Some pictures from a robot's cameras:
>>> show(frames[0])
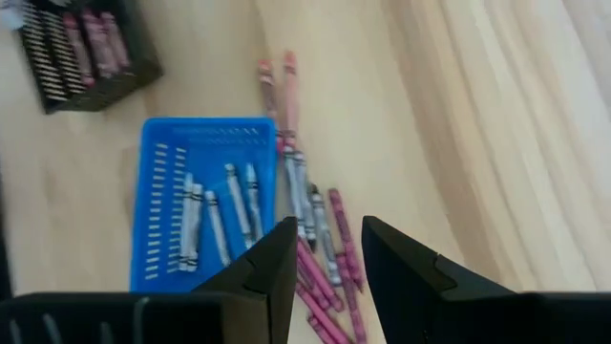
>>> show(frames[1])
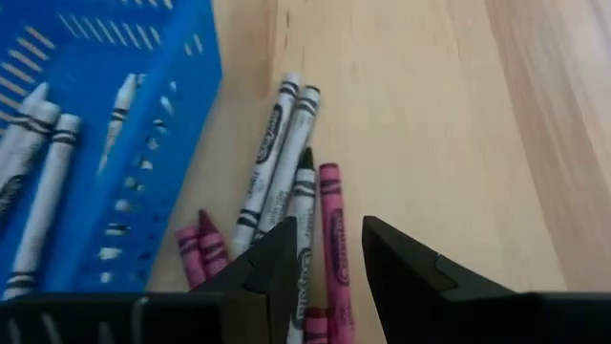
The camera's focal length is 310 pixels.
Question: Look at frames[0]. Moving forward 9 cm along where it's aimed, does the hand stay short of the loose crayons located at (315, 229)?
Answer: yes

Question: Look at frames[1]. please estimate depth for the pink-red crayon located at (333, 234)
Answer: 12.0 cm from the camera.

